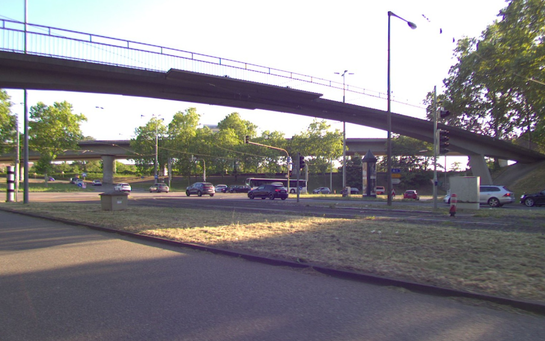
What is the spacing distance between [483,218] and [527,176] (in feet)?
95.9

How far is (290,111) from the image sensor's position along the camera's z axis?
22.8 meters

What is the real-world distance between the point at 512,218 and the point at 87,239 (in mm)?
14959

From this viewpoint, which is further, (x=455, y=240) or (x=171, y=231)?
(x=171, y=231)

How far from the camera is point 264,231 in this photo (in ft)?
34.1

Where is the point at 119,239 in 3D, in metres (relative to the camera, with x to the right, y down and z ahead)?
(-4.04, 1.78, 9.64)

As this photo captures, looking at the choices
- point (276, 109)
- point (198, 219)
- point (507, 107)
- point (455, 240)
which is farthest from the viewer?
point (507, 107)

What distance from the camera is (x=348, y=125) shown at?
2643 cm

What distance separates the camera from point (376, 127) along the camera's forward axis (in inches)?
1050

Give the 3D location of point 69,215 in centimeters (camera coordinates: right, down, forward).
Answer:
(-930, 203, 1685)

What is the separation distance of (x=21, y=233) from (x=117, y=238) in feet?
13.4

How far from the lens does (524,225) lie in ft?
34.2

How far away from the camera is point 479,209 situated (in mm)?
14993

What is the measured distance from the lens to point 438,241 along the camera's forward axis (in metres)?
8.10

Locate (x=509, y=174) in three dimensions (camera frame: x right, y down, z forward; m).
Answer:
(27.52, 0.44, 40.41)

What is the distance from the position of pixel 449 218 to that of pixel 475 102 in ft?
124

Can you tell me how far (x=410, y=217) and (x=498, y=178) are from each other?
3446 cm

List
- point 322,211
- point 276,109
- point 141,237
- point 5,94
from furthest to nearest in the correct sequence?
point 5,94
point 276,109
point 322,211
point 141,237

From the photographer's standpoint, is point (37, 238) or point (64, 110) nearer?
point (37, 238)

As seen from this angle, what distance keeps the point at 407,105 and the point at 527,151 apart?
19227 mm

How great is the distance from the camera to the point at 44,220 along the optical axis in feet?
47.5

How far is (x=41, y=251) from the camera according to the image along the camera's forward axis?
823 centimetres

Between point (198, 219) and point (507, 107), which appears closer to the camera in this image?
point (198, 219)
